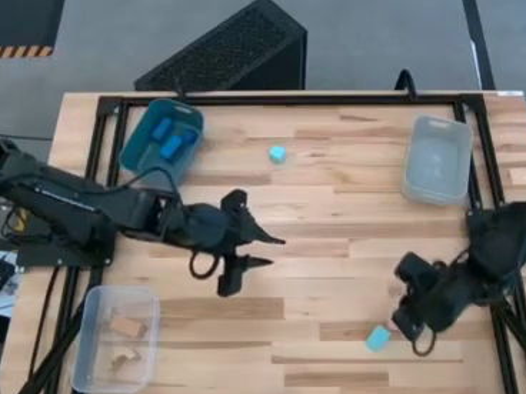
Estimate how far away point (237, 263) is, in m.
0.762
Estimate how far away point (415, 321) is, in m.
0.779
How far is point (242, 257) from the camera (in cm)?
77.1
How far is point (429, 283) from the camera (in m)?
0.789
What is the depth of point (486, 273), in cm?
69.7
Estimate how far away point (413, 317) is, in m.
0.782
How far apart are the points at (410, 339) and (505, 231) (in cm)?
24.4
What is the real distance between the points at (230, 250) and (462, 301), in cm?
37.3
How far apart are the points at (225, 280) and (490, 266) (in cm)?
41.5
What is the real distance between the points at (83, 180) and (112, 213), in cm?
6.5
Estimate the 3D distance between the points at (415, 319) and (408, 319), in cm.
1.6
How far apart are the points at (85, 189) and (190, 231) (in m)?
0.175
